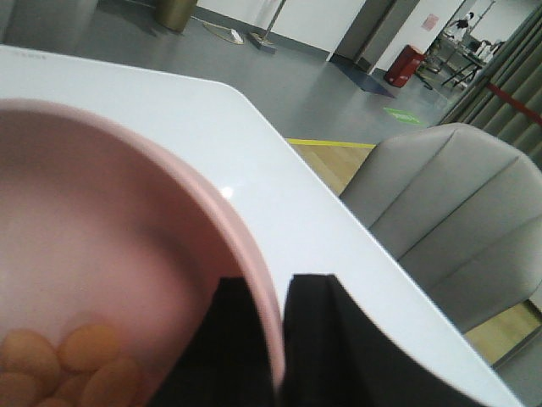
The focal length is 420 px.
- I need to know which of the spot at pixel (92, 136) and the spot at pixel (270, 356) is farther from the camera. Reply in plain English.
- Of the spot at pixel (92, 136) and the spot at pixel (270, 356), the one farther from the camera is the spot at pixel (92, 136).
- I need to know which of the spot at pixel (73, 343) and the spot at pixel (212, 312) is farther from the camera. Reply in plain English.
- Of the spot at pixel (73, 343) and the spot at pixel (212, 312), the one farther from the camera is the spot at pixel (73, 343).
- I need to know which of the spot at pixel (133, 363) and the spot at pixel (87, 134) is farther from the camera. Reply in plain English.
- Of the spot at pixel (133, 363) and the spot at pixel (87, 134), the one farther from the camera is the spot at pixel (133, 363).
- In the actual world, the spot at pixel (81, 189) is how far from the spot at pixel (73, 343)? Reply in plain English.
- The real-world distance between the spot at pixel (81, 189) and the spot at pixel (73, 343) is approximately 60 mm.
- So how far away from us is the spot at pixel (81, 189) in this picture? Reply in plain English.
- Seen from the camera, the spot at pixel (81, 189) lies at a depth of 136 mm.
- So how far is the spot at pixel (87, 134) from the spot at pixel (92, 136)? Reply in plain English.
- Going straight from the spot at pixel (87, 134) to the spot at pixel (92, 136) covers 2 mm.
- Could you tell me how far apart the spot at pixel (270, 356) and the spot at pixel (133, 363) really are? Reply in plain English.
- A straight line from the spot at pixel (270, 356) to the spot at pixel (133, 363) would be 91 mm long.
